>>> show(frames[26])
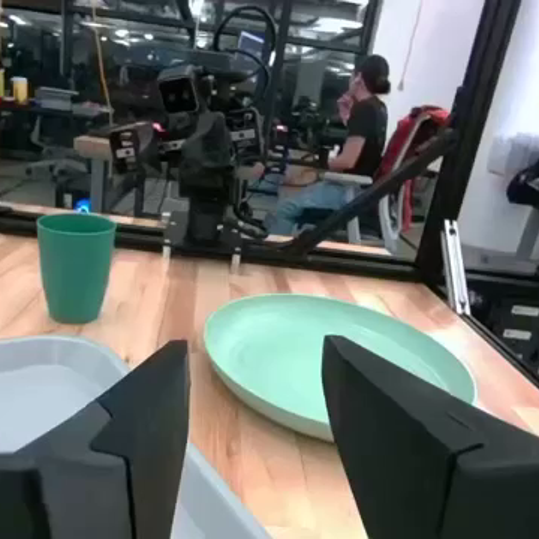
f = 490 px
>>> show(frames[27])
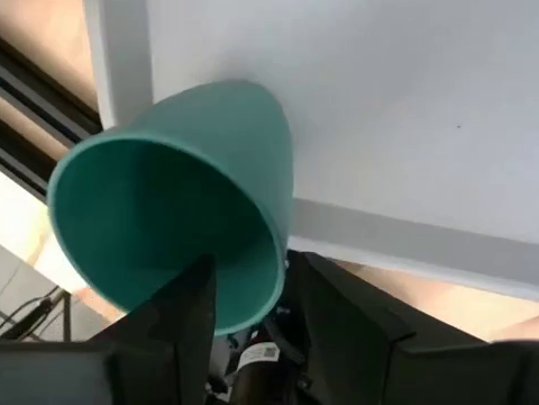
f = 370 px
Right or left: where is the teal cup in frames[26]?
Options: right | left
left

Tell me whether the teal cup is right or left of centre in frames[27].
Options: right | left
left

